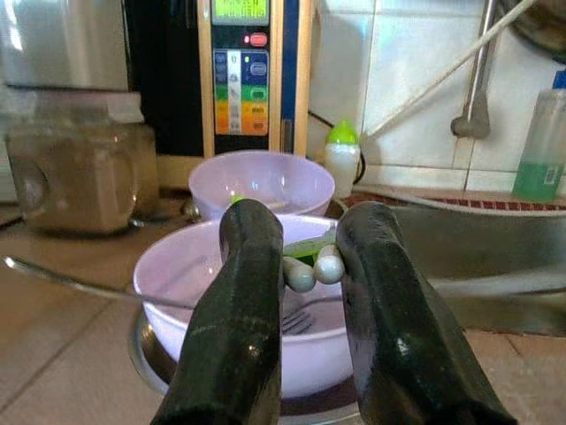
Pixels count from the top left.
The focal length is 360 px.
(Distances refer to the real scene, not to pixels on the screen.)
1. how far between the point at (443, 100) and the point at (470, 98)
4.1 cm
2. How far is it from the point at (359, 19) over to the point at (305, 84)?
21.0 cm
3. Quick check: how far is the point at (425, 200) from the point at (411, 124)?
14.1 cm
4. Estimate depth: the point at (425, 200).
55.5 cm
